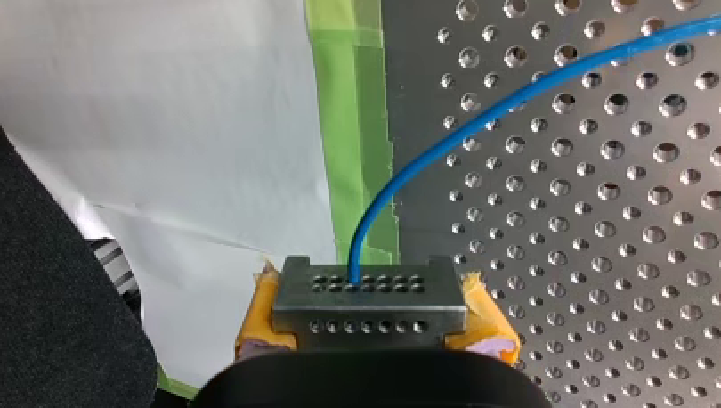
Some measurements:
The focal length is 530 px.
The camera is separated from pixel <123, 257> by 54.5 cm.
The estimated depth of pixel <668, 266> from the camera is 24.4 cm.
Pixel <88, 337> sits 50.8 cm from the camera.
Pixel <632, 32> sits 20.5 cm from the camera.
Of pixel <136, 303> and pixel <476, 52>, the one with the larger depth is pixel <136, 303>.
The vector from pixel <123, 257> to pixel <668, 266> has a length of 48.6 cm.
The estimated distance from pixel <476, 52> to pixel <136, 303> is 46.6 cm.
